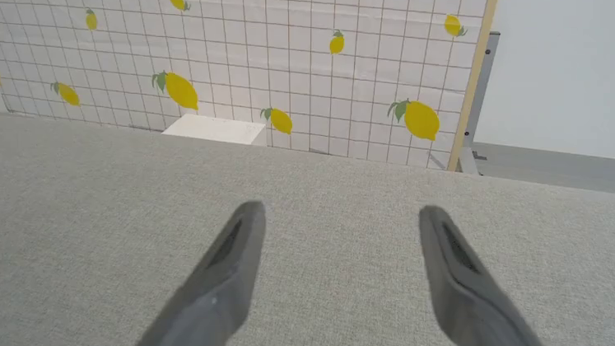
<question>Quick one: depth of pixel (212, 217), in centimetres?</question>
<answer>Its depth is about 35.0 centimetres.</answer>
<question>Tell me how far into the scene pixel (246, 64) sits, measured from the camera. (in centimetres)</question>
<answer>It's 95.7 centimetres away.</answer>
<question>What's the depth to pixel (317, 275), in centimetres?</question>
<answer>I'd say 29.4 centimetres.</answer>
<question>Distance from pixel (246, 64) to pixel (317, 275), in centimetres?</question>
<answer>It comes to 75.4 centimetres.</answer>
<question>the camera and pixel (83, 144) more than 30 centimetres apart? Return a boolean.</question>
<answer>True</answer>
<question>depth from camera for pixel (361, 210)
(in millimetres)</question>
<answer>Pixel (361, 210) sits about 364 millimetres away.</answer>
